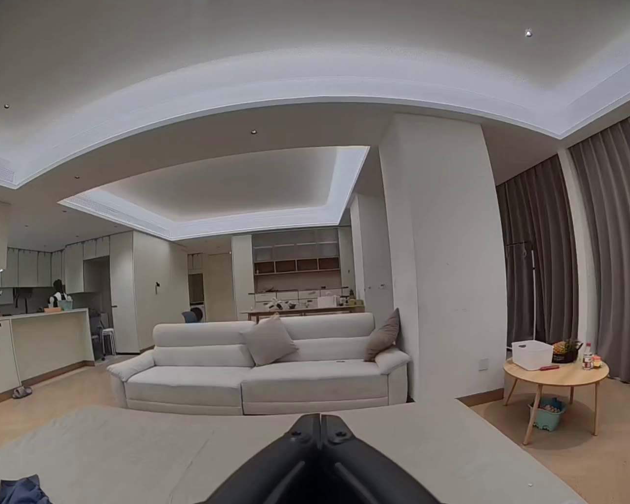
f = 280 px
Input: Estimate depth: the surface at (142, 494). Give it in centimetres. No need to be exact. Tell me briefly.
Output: About 46 centimeters.
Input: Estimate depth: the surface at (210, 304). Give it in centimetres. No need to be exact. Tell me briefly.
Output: About 617 centimeters.
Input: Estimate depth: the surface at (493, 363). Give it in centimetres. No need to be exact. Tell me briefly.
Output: About 180 centimeters.
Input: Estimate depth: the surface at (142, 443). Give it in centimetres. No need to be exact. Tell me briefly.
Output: About 75 centimeters.
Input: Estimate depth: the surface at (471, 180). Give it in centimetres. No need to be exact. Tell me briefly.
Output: About 198 centimeters.
